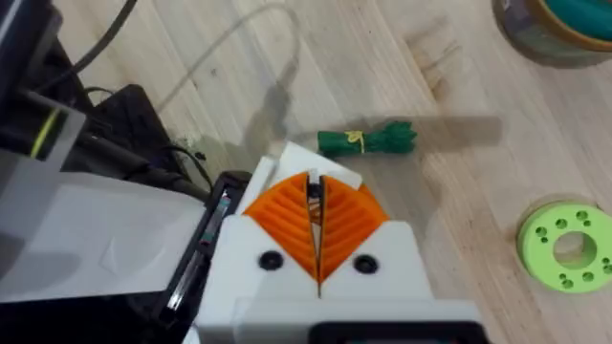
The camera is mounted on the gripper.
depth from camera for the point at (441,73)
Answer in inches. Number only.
14.0
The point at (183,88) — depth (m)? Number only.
0.408
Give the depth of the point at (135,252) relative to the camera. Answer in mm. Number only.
181
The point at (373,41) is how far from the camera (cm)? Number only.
36.4
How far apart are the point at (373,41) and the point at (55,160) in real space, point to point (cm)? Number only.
30.5
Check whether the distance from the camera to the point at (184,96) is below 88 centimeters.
yes
